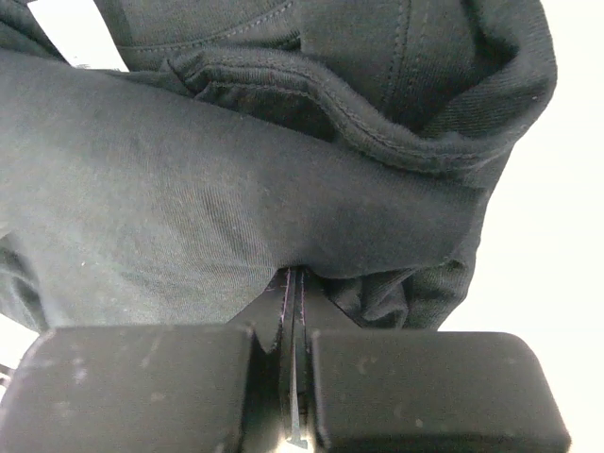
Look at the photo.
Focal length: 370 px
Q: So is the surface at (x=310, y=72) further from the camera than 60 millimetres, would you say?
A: Yes
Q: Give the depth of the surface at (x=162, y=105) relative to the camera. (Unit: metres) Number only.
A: 0.109
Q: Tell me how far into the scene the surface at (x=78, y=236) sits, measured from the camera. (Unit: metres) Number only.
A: 0.139
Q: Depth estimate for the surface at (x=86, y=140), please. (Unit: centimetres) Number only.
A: 11.1
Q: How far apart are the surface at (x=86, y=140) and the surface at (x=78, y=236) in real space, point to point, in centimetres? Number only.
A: 4.6
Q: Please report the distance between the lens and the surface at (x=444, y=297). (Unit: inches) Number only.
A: 4.9
